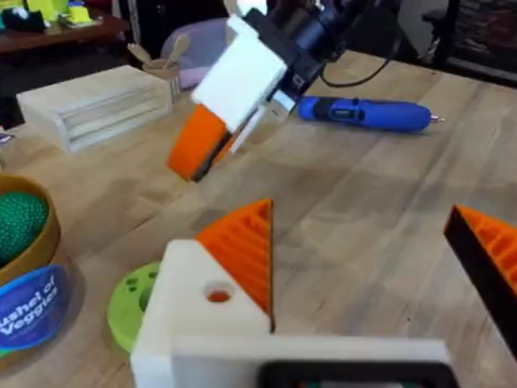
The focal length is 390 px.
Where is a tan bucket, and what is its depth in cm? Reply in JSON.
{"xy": [13, 314], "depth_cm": 26.1}
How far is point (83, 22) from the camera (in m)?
1.50
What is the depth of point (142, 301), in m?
0.33
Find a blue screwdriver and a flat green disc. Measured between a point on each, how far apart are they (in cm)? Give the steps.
Blue screwdriver: at (362, 111), depth ≈ 61.4 cm
Flat green disc: at (131, 307), depth ≈ 31.8 cm
Offset across the image ≈ 34.2 cm
Depth offset = 61.4 − 31.8 = 29.6 cm
Distance = √(offset across the image² + depth offset²) = √(34.2² + 29.6²) = 45.2 cm
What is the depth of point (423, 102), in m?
0.73
